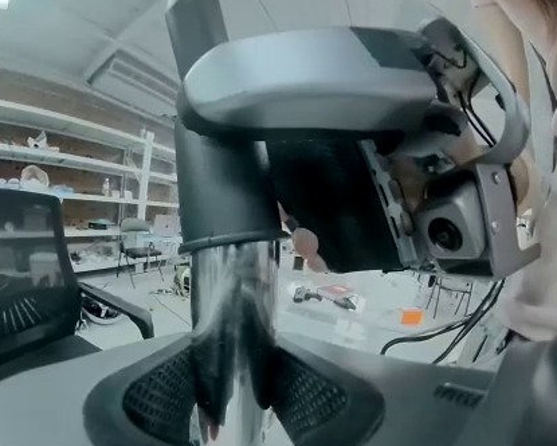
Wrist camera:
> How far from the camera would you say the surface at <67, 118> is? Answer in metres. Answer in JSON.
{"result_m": 1.379}
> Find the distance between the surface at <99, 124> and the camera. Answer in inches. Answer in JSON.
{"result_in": 87.1}
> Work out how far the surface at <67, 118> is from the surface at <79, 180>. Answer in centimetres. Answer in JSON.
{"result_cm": 100.7}
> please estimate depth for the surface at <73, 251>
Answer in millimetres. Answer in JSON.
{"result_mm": 1925}
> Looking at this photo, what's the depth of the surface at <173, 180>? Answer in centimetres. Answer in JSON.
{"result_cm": 313.6}
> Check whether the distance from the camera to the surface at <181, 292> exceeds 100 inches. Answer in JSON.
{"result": false}
